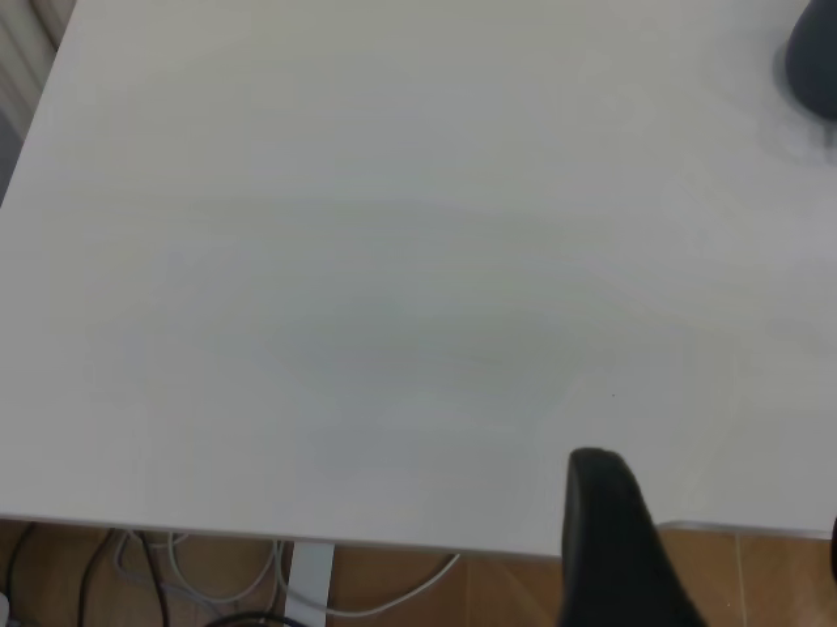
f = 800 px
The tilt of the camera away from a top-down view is 27°.
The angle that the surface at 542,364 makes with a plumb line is 90°.
